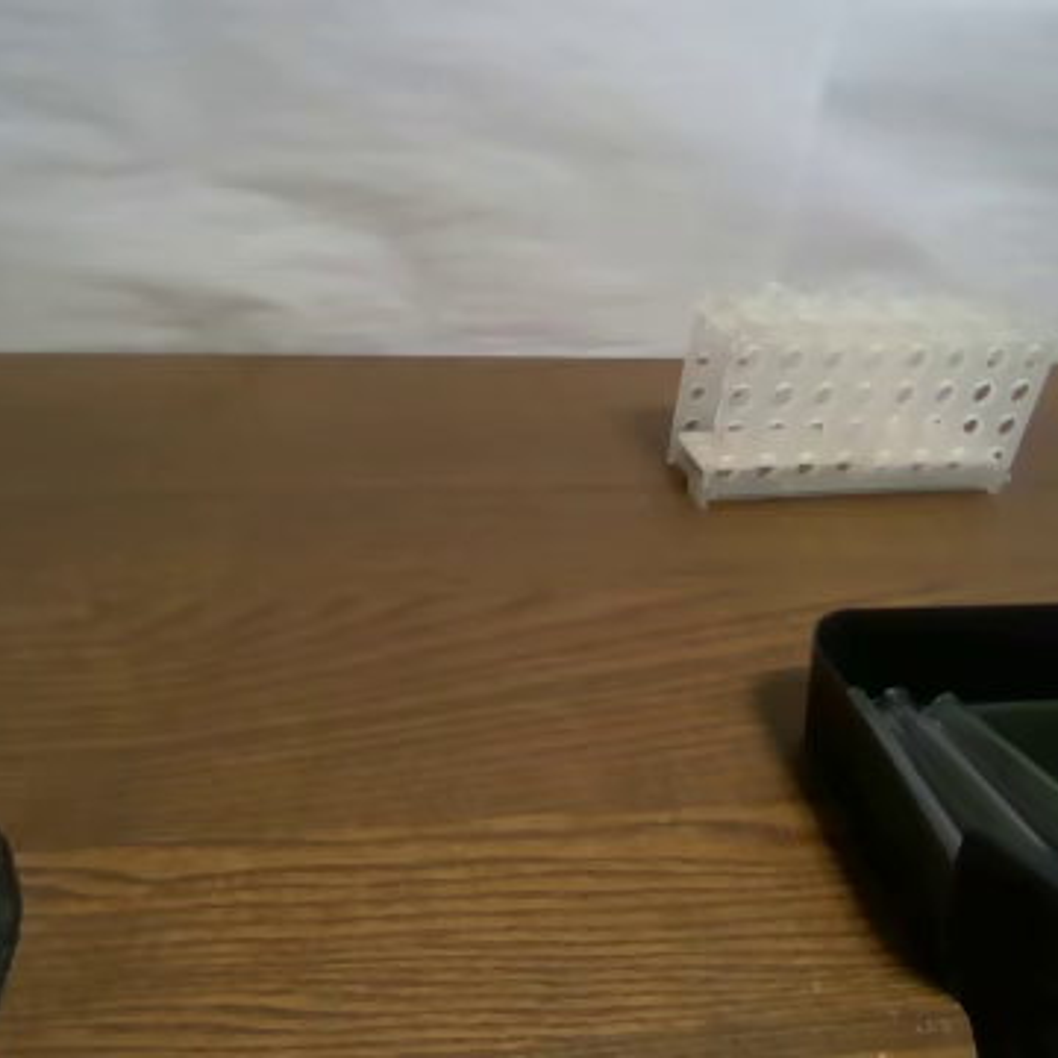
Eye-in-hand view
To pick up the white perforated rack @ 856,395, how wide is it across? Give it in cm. 9.8
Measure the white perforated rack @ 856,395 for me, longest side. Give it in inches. 7.0
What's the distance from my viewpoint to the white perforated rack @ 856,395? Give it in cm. 45.8
